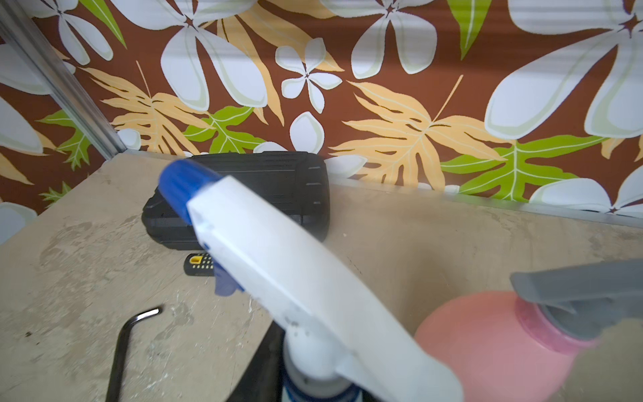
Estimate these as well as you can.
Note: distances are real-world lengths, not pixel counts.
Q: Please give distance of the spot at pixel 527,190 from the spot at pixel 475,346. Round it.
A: Approximately 34 centimetres.
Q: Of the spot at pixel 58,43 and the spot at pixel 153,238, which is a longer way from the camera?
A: The spot at pixel 58,43.
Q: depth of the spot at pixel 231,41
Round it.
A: Approximately 32 centimetres.
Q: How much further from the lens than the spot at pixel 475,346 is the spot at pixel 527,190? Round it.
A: Approximately 21 centimetres.
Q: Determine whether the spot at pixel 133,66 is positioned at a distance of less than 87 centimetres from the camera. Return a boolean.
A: True
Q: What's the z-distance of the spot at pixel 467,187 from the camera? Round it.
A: Approximately 39 centimetres.
